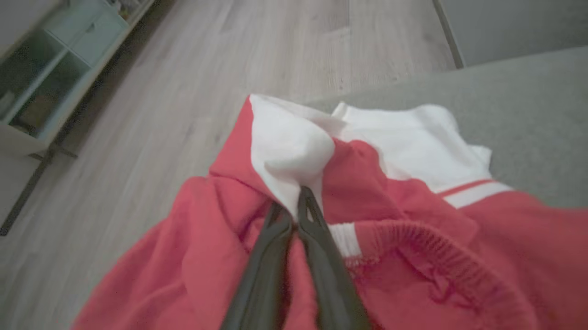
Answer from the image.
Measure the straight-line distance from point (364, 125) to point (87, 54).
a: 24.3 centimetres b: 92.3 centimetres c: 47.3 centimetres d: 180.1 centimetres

d: 180.1 centimetres

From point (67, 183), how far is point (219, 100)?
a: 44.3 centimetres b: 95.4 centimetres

b: 95.4 centimetres

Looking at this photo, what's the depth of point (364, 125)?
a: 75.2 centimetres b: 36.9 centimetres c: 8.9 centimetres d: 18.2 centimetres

d: 18.2 centimetres

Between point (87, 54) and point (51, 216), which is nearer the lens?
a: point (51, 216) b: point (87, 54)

a: point (51, 216)

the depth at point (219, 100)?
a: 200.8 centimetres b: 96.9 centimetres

b: 96.9 centimetres

